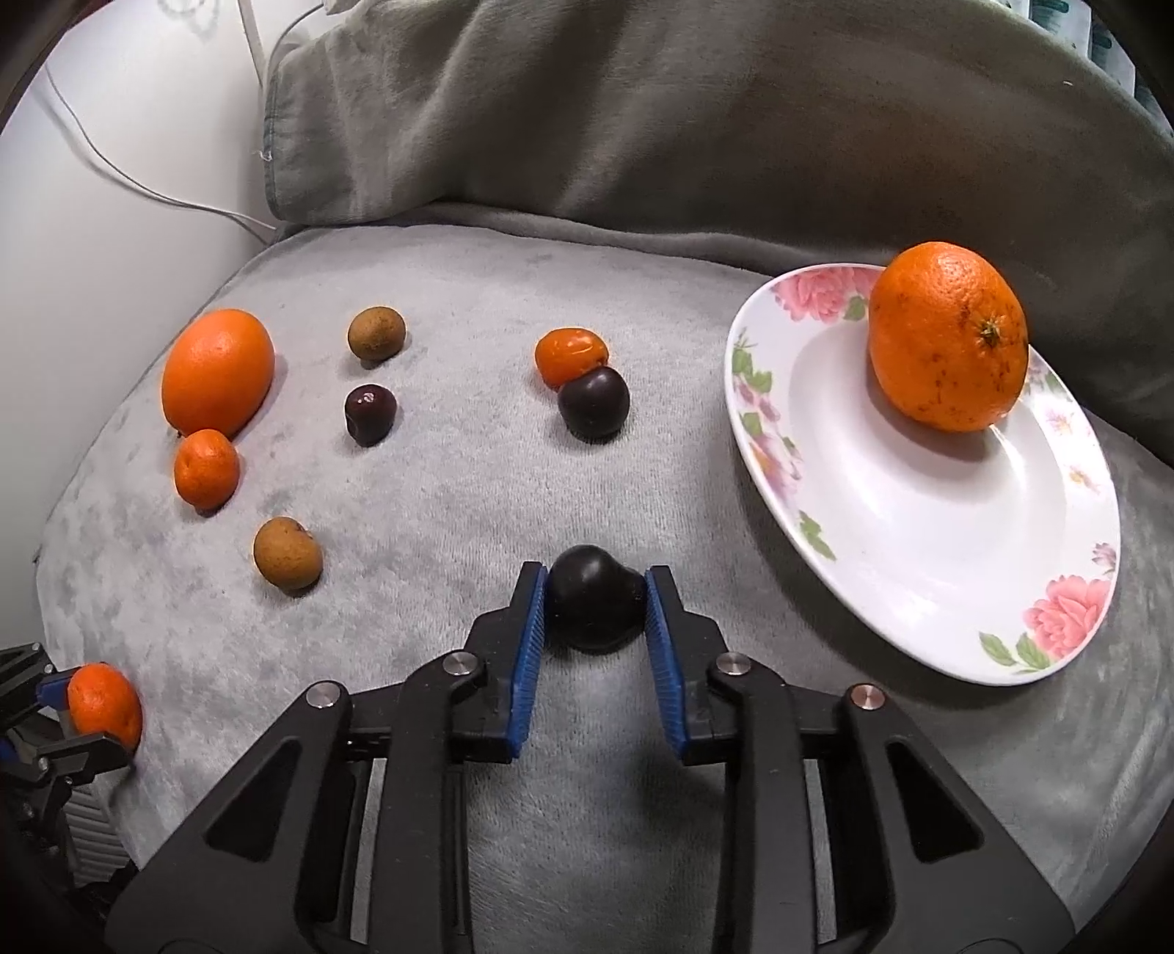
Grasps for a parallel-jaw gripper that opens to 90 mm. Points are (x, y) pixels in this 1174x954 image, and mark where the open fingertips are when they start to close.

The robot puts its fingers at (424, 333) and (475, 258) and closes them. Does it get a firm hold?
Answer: No

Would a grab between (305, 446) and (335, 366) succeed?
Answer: No

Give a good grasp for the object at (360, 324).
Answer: [[345, 395], [409, 300]]

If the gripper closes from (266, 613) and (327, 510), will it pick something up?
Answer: Yes

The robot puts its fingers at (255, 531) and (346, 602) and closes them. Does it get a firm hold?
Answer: Yes

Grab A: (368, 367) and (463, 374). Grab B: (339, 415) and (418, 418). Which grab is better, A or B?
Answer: B

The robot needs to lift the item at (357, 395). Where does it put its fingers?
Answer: [[334, 410], [424, 432]]

